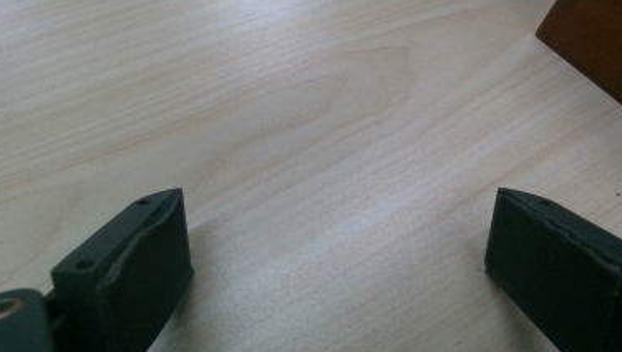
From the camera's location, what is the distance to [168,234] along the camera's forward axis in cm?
7.6

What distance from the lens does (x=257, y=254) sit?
10.3 centimetres

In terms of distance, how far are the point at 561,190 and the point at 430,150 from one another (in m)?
0.042

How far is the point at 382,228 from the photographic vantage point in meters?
0.107

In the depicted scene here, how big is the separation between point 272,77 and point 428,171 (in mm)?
66

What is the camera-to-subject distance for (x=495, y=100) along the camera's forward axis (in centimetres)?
13.3

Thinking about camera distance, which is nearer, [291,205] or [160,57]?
[291,205]

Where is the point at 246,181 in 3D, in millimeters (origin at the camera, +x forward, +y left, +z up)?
(114, 21, -2)

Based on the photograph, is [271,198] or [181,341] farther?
[271,198]

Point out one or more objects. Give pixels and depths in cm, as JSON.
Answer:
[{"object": "box", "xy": [604, 42], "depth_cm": 12.9}]

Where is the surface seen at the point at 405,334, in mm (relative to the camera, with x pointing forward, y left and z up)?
(93, -24, -41)

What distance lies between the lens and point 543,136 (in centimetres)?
12.5

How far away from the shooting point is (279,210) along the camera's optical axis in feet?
0.359

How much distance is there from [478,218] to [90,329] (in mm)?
102

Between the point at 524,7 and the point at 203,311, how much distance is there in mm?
176

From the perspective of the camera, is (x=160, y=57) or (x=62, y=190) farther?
(x=160, y=57)

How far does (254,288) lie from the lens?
9.8 centimetres

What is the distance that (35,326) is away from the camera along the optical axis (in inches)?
1.94
